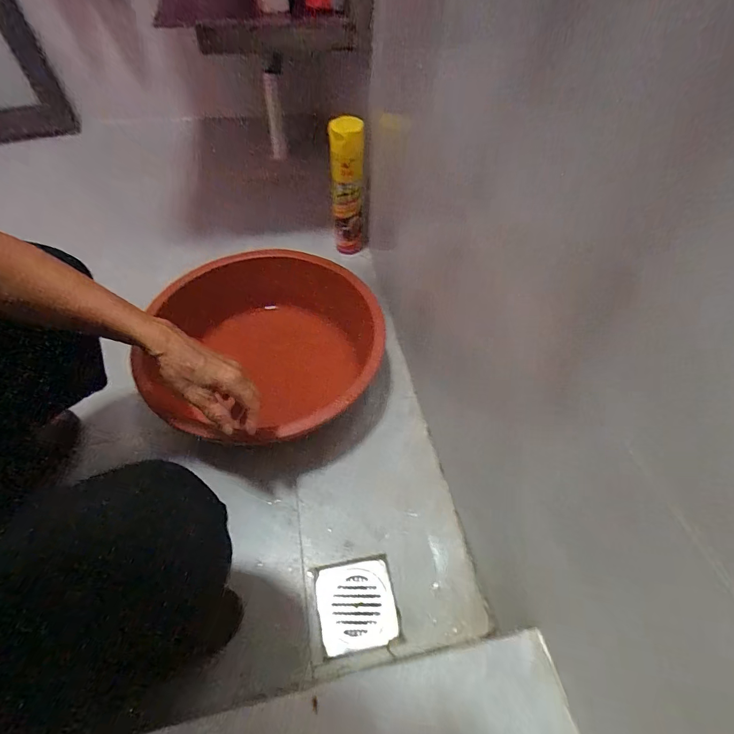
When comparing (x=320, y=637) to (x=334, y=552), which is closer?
(x=320, y=637)

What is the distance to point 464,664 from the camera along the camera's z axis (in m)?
0.362

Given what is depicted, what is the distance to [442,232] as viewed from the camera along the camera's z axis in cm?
81.5

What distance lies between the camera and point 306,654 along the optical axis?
468 mm

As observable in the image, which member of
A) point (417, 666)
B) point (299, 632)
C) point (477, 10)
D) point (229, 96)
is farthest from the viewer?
point (229, 96)

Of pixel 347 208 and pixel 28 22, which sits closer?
pixel 347 208

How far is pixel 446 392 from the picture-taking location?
1115mm

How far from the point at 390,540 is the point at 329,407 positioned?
213 mm

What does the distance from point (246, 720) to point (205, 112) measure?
52.86 inches

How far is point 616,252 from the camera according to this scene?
70.8 cm

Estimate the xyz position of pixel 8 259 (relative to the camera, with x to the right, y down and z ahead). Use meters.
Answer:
(-0.301, -0.091, 0.322)

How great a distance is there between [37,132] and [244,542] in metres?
1.452

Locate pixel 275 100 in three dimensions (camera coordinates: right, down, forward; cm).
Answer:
(-22.0, -64.1, 92.3)

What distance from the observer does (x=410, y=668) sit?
14.37 inches

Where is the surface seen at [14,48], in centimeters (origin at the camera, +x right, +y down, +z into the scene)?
(-97.3, -87.7, 105.7)

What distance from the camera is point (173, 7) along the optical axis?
0.924 meters

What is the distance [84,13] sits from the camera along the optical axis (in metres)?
1.042

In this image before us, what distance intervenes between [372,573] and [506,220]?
650mm

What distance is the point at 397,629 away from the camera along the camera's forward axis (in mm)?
495

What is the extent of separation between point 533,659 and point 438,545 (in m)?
0.193

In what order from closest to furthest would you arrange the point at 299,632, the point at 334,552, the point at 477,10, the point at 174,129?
the point at 477,10
the point at 299,632
the point at 334,552
the point at 174,129

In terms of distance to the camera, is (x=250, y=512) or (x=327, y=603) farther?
(x=250, y=512)

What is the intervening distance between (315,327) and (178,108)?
88.8 centimetres
